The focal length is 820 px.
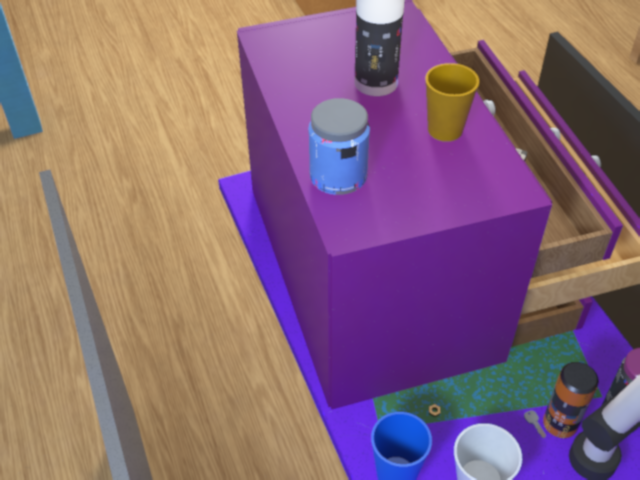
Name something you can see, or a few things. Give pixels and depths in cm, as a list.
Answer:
- jar [339,146]: 100.0 cm
- cup [448,107]: 108.0 cm

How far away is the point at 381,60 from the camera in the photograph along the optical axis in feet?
3.79

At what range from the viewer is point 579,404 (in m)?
1.15

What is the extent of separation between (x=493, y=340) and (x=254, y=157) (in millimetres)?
520

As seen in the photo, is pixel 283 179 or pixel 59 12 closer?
pixel 283 179

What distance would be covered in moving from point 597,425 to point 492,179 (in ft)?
1.18

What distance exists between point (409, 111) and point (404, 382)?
1.363 feet

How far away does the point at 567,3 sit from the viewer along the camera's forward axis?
327.9cm

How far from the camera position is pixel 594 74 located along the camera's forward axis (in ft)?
5.23

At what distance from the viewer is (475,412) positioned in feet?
4.14

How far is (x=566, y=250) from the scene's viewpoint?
117.2 centimetres

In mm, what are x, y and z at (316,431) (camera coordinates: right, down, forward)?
(-9, 472, 2028)

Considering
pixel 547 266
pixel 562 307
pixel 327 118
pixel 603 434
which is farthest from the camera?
pixel 562 307

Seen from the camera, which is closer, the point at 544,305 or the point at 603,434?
the point at 603,434

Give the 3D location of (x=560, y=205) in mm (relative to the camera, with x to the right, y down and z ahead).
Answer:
(377, -54, 1288)

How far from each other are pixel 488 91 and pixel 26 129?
182.8cm

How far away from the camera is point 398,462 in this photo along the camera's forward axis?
120.5cm

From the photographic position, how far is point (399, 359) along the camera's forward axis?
3.998 feet
